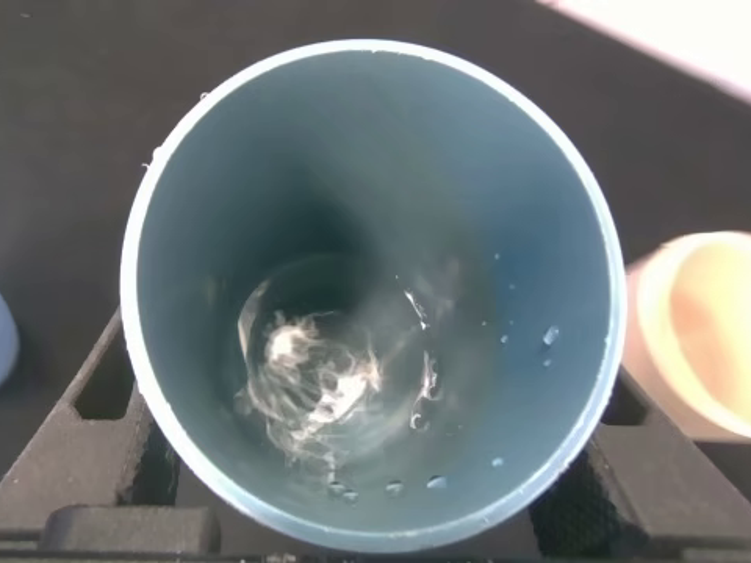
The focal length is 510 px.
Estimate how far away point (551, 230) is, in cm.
8.6
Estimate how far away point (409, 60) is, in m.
0.082
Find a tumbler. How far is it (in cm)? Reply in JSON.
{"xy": [512, 204], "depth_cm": 9.4}
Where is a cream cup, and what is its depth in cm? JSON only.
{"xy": [731, 335], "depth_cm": 20.9}
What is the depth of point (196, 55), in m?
0.317
